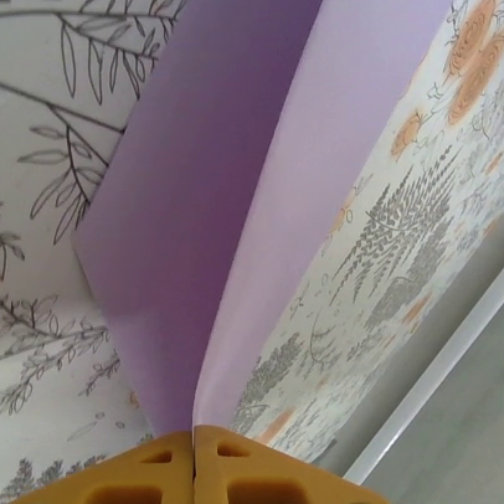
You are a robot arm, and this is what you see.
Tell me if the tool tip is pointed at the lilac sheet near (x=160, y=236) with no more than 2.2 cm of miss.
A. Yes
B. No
B.
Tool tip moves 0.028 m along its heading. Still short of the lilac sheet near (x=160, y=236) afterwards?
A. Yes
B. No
B.
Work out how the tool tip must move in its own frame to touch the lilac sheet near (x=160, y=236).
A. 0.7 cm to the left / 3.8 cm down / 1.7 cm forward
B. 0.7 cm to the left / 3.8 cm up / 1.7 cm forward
B.
